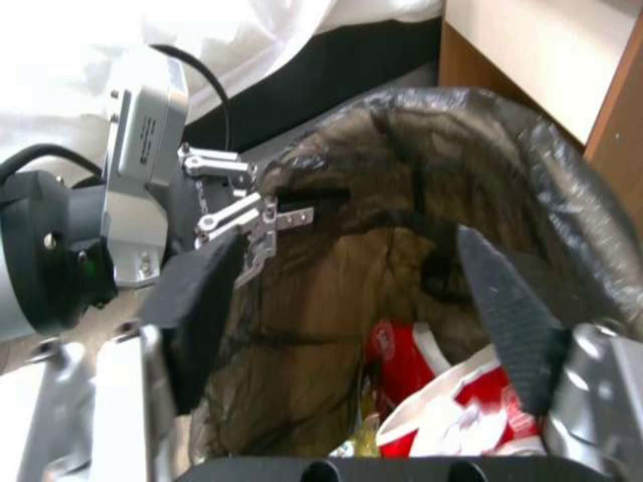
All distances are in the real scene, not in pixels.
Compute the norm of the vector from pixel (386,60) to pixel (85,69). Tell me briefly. 51.9 centimeters or so.
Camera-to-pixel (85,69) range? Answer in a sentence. It's roughly 46.4 centimeters from the lens.
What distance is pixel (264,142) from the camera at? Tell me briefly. 65.2 centimeters.
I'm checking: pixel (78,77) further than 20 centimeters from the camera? yes
